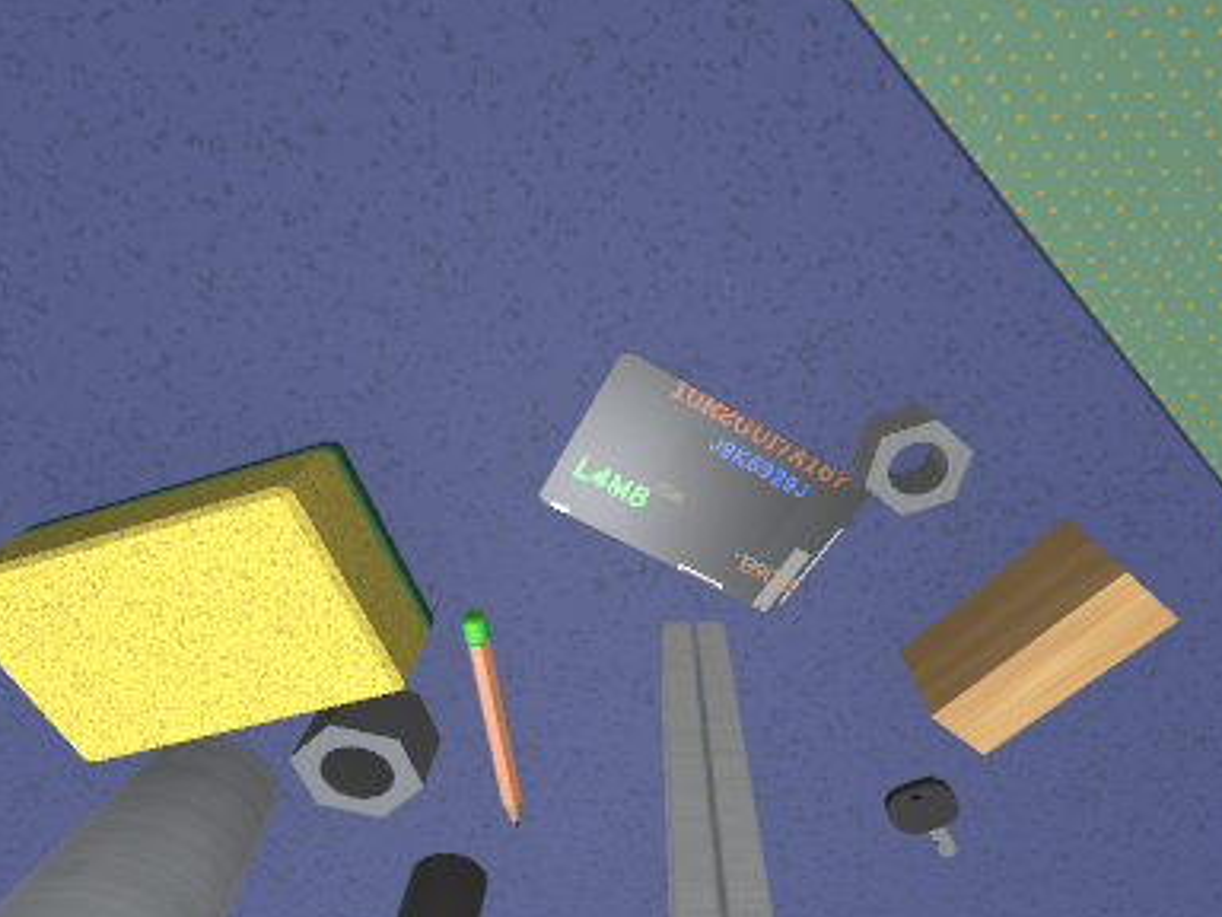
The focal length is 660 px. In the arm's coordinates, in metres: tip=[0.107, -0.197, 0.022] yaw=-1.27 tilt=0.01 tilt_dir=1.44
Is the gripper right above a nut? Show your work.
Nut: at (924, 476)
Spot straight below the gripper: (678, 481)
Gap right in the image ≈ 0.070 m
Gap up in the image ≈ 0.004 m
Image right, in the arm's axes = (cos(yaw), sin(yaw)) = (cos(-1.27), sin(-1.27)) = (0.296, -0.955)
Image up, in the arm's axes = (-sin(yaw), cos(yaw)) = (0.955, 0.296)
Move = gap right × image right + gap up × image up = 0.070 × (0.296, -0.955) + 0.004 × (0.955, 0.296) = (0.025, -0.066) m
Target = tip + move = (0.107, -0.197) + (0.025, -0.066) = (0.132, -0.263) m
Distance to move = √(0.025² + (-0.066)²) = 0.071 m
Lined up (within 0.02 m)? 0.071 ≥ 0.02, so no
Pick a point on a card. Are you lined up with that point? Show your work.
Card: at (701, 485)
Spot straight below the gripper: (678, 481)
Gap right in the image ≈ 0.007 m
Gap up in the image ≈ -0.002 m
Image right, in the arm's axes = (cos(yaw), sin(yaw)) = (cos(-1.27), sin(-1.27)) = (0.296, -0.955)
Image up, in the arm's axes = (-sin(yaw), cos(yaw)) = (0.955, 0.296)
Move = gap right × image right + gap up × image up = 0.007 × (0.296, -0.955) + (-0.002) × (0.955, 0.296) = (0.000, -0.007) m
Target = tip + move = (0.107, -0.197) + (0.000, -0.007) = (0.107, -0.204) m
Distance to move = √(0.000² + (-0.007)²) = 0.007 m
Lined up (within 0.02 m)? 0.007 < 0.02, so yes
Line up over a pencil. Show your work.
Pencil: at (494, 708)
Spot straight below the gripper: (678, 481)
Gap right in the image ≈ -0.061 m
Gap up in the image ≈ -0.085 m
Image right, in the arm's axes = (cos(yaw), sin(yaw)) = (cos(-1.27), sin(-1.27)) = (0.296, -0.955)
Image up, in the arm's axes = (-sin(yaw), cos(yaw)) = (0.955, 0.296)
Move = gap right × image right + gap up × image up = -0.061 × (0.296, -0.955) + (-0.085) × (0.955, 0.296) = (-0.099, 0.033) m
Target = tip + move = (0.107, -0.197) + (-0.099, 0.033) = (0.008, -0.164) m
Distance to move = √((-0.099)² + 0.033²) = 0.104 m
Lined up to begin with (within 0.02 m)? 0.104 ≥ 0.02, so no
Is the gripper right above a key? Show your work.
Key: at (924, 810)
Spot straight below the gripper: (678, 481)
Gap right in the image ≈ 0.097 m
Gap up in the image ≈ -0.138 m
Image right, in the arm's axes = (cos(yaw), sin(yaw)) = (cos(-1.27), sin(-1.27)) = (0.296, -0.955)
Image up, in the arm's axes = (-sin(yaw), cos(yaw)) = (0.955, 0.296)
Move = gap right × image right + gap up × image up = 0.097 × (0.296, -0.955) + (-0.138) × (0.955, 0.296) = (-0.103, -0.133) m
Target = tip + move = (0.107, -0.197) + (-0.103, -0.133) = (0.004, -0.330) m
Distance to move = √((-0.103)² + (-0.133)²) = 0.168 m
Lined up (within 0.02 m)? 0.168 ≥ 0.02, so no
